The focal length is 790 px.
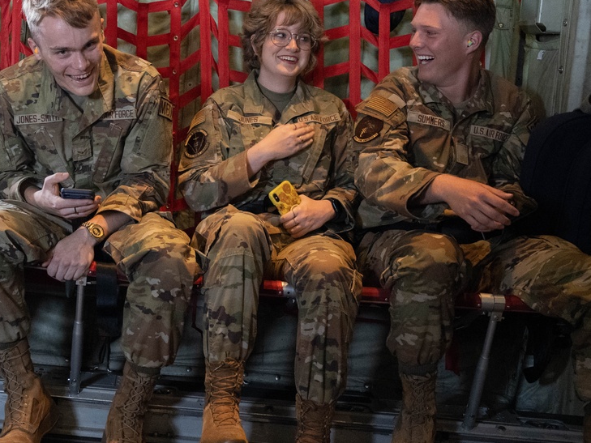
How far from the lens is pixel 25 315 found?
2.61m

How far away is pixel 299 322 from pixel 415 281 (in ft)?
1.29

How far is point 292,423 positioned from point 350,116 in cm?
128

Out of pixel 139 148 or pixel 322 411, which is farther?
pixel 139 148

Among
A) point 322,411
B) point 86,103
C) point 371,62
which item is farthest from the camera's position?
point 371,62

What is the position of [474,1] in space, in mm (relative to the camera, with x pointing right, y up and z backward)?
(658, 811, -2931)

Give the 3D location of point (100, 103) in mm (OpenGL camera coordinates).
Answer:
(-730, 442, -2942)

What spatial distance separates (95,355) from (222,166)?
988 mm

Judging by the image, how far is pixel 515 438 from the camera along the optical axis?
276 centimetres

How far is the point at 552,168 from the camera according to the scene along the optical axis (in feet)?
9.25

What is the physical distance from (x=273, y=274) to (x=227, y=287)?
30 centimetres

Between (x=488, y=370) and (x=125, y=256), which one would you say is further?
(x=488, y=370)

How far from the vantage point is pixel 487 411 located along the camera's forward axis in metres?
2.88

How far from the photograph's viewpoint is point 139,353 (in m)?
2.50

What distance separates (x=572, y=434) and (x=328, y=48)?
75.4 inches

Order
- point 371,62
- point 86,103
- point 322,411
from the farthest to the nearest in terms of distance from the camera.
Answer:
1. point 371,62
2. point 86,103
3. point 322,411

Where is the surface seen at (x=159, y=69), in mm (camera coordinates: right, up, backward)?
(-617, 690, -3574)

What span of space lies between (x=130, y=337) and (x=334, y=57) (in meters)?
1.71

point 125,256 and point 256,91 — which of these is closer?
point 125,256

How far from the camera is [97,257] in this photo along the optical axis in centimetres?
283

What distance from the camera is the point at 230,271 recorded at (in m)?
2.48

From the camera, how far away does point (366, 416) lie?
2.75 m

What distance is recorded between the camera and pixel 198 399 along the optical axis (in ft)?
9.07
